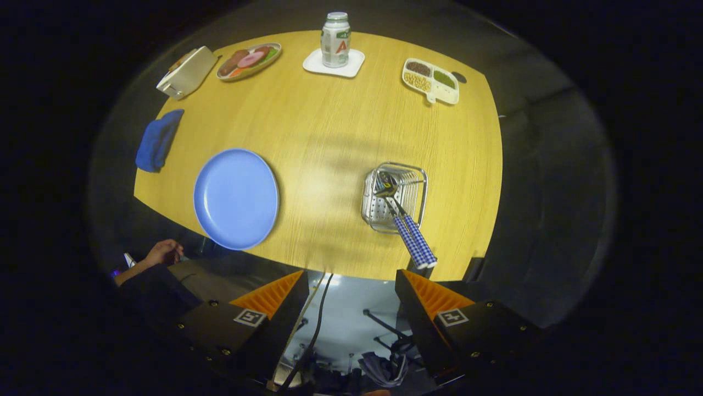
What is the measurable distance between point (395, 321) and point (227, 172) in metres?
1.647

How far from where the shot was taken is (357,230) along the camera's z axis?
14.88 inches

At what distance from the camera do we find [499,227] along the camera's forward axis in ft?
1.392

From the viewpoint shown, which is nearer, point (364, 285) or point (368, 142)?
point (368, 142)

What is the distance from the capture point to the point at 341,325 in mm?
1206

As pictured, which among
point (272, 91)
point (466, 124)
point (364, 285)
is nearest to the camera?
point (272, 91)

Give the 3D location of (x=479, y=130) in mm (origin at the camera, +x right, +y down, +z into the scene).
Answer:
(358, -251, 391)

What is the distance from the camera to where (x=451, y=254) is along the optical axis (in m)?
0.402

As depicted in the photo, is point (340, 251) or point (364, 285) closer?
point (340, 251)

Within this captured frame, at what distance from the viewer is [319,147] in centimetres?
35.4

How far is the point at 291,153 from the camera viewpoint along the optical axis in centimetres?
34.9

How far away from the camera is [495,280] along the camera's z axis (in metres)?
0.431

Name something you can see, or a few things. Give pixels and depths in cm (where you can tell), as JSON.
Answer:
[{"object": "divided snack tray", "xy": [431, 80], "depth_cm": 35.5}, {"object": "white box", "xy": [186, 73]}, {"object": "bottle", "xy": [335, 39]}, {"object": "blue plate", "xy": [236, 198], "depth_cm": 33.2}, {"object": "wooden table", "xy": [329, 138], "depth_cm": 35.5}, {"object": "blue cloth", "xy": [158, 140]}]

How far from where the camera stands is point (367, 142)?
1.196 ft

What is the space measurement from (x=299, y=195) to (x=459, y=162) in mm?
391

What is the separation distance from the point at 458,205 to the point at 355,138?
11.94 inches

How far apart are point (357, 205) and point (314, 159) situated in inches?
5.59

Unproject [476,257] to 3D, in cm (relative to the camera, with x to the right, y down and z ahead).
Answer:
(33.8, 16.8, 40.7)
